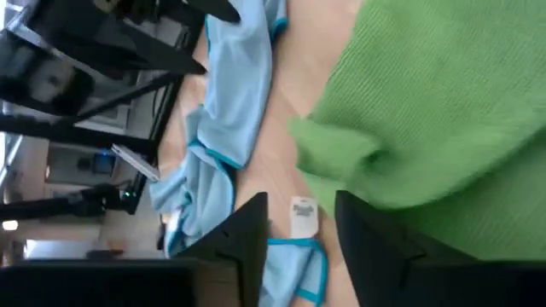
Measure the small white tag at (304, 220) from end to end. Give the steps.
True size ~ 3.3 cm
Opposite edges: (304, 197), (304, 238)
Size in the image = 238 - 197 = 41 px
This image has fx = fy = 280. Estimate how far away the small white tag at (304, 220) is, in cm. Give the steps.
Distance = focal length * true size / size in the image = 280 * 3.3 / 41 = 22.5 cm
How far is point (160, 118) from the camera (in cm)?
69.9
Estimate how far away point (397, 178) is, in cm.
15.0
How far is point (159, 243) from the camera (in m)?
0.582
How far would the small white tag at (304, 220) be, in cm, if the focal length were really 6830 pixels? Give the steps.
Distance = focal length * true size / size in the image = 6830 * 3.3 / 41 = 549.7 cm
